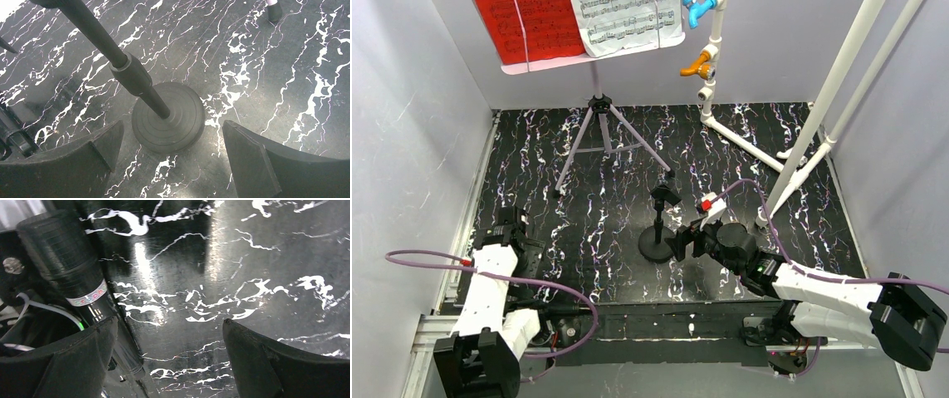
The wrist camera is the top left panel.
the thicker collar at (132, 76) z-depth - 15.0 cm
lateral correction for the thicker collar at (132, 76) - Left by 3.4 cm
